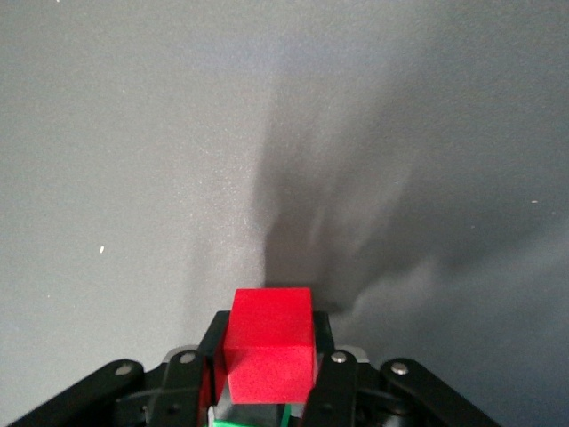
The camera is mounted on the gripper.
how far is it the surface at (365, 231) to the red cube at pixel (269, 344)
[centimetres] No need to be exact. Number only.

7

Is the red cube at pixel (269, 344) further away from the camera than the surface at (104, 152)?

no

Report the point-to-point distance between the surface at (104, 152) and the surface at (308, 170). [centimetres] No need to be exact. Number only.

10

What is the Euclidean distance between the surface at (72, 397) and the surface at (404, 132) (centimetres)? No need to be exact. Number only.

15

